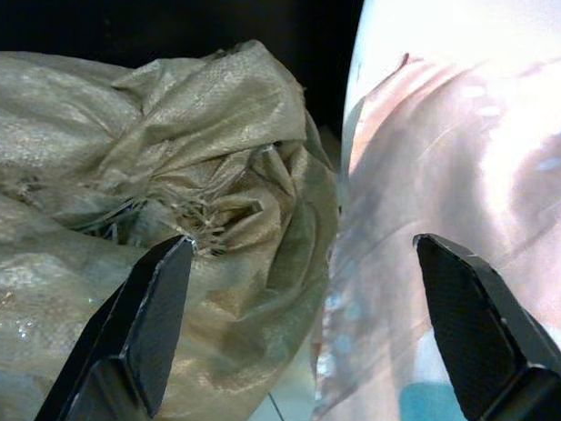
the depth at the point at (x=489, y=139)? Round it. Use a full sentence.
The distance from the camera to the point at (x=489, y=139) comes out to 10 inches.
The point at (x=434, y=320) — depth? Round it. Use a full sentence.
The point at (x=434, y=320) has a depth from the camera of 4 inches.
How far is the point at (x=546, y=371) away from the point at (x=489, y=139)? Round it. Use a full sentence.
The point at (x=546, y=371) and the point at (x=489, y=139) sit about 8 inches from each other.
